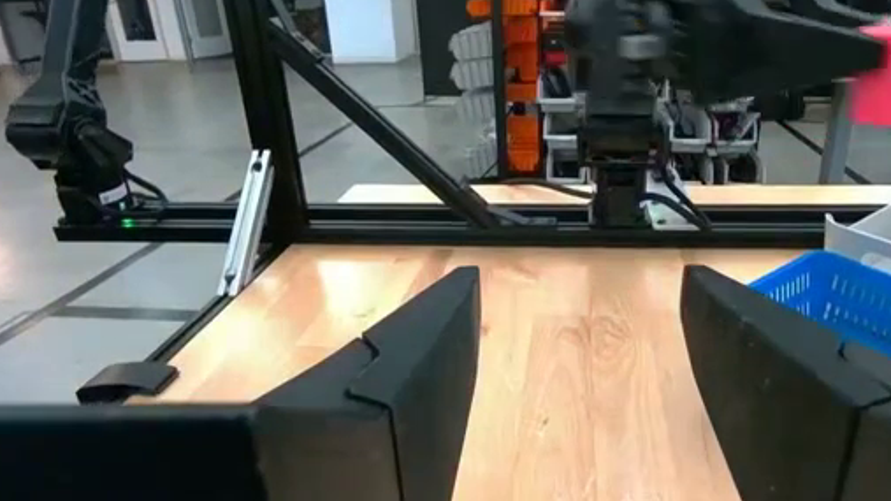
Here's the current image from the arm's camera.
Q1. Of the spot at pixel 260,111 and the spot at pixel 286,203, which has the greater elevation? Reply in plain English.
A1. The one that's higher is the spot at pixel 260,111.

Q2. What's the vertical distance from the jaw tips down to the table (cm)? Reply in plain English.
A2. The tool tip's height over the table is 21.2 centimeters.

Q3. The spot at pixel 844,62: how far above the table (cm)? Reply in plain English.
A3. The spot at pixel 844,62 is 22.9 centimeters above the table.

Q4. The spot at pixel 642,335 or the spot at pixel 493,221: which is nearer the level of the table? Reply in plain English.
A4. Of the spot at pixel 642,335 and the spot at pixel 493,221, the spot at pixel 642,335 is lower.

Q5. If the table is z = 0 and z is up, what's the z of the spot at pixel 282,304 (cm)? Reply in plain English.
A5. The spot at pixel 282,304 is 0.0 centimeters above the table.

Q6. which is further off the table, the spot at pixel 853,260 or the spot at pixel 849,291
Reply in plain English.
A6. The one that's higher is the spot at pixel 853,260.

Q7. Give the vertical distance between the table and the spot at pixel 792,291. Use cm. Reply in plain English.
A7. Relative to the table, the height of the spot at pixel 792,291 is 3.6 centimeters.

